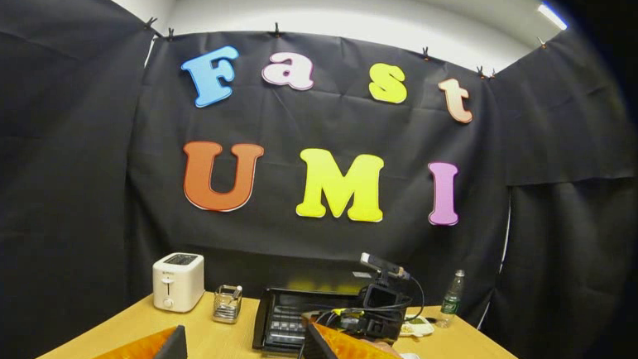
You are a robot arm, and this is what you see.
Prompt: Where in the image can you see the bottle?
Response: [453, 293]

